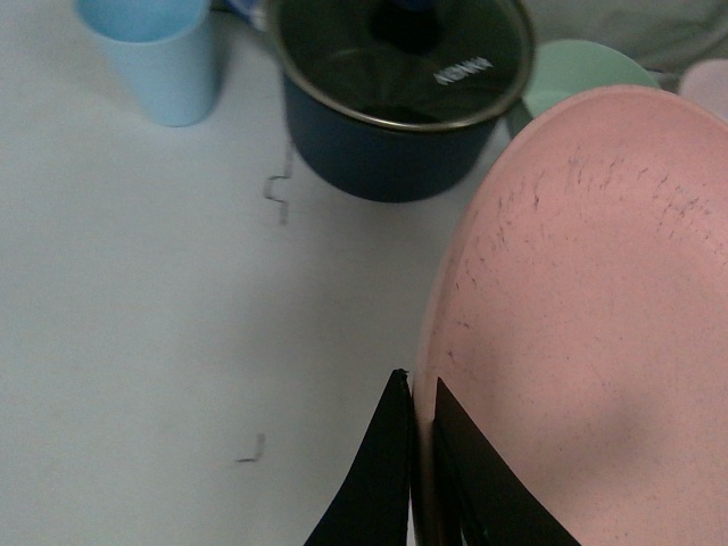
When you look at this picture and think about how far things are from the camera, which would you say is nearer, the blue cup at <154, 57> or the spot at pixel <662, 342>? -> spot at pixel <662, 342>
